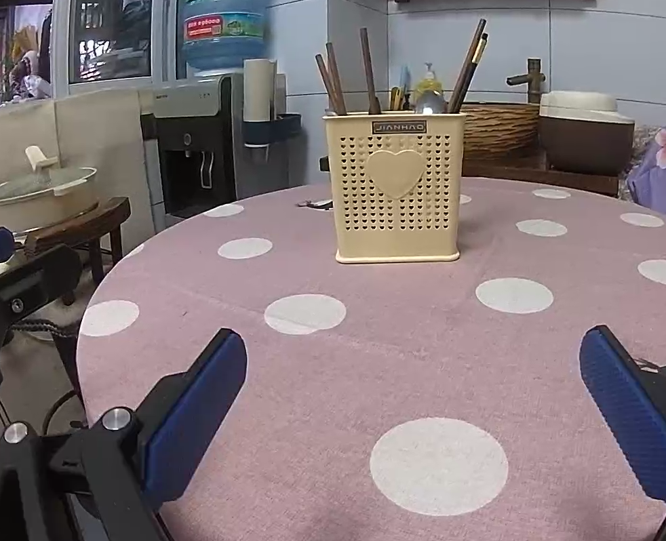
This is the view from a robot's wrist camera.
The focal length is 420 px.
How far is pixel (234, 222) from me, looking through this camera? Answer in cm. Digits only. 61.7
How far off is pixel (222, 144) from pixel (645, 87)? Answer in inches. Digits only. 51.3
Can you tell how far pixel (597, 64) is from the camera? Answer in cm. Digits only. 100.5
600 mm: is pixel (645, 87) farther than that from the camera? Yes
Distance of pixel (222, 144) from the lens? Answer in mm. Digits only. 1048
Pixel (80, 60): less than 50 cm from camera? No
